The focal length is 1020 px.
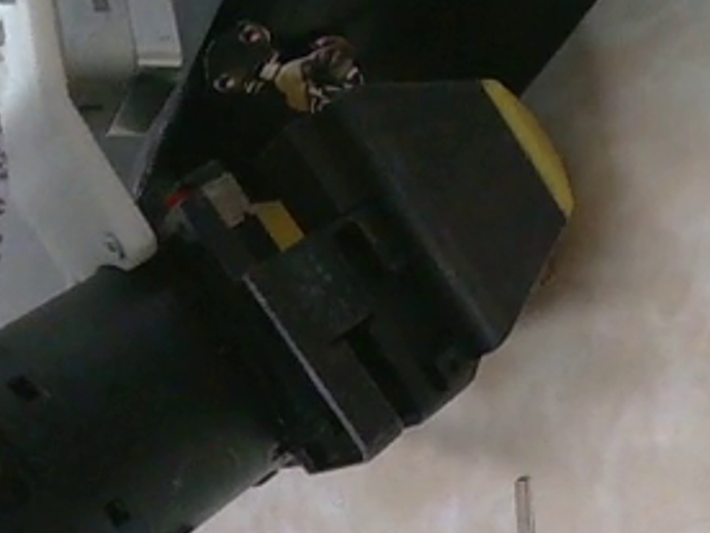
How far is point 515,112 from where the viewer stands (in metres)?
0.23

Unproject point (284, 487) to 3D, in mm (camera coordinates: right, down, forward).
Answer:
(-26, 84, 384)

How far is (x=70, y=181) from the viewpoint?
0.21 m

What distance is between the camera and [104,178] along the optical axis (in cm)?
21.0

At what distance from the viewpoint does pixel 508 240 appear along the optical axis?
0.699ft

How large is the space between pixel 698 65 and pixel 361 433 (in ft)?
0.37

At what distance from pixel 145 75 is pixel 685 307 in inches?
4.90

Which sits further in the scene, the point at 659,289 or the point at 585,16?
the point at 585,16

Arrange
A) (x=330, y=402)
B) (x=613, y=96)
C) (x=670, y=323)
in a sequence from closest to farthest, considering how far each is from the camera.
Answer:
1. (x=330, y=402)
2. (x=670, y=323)
3. (x=613, y=96)

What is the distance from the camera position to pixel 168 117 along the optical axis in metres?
0.24

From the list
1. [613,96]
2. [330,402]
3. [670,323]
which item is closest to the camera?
[330,402]

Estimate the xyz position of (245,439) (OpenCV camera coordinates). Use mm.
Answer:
(-22, 35, 208)

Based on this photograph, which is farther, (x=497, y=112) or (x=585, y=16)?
(x=585, y=16)

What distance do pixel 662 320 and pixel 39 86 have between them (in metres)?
0.14

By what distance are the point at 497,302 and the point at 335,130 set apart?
0.05m

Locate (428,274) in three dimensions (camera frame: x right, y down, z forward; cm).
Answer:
(1.5, 0.2, 20.7)

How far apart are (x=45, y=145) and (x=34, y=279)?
0.61 m

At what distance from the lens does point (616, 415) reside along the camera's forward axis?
229 millimetres

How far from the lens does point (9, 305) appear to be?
30.98 inches

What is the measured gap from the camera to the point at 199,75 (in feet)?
0.79

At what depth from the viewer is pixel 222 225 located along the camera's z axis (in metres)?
0.20

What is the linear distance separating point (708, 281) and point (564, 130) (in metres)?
0.07

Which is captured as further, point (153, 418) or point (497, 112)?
point (497, 112)
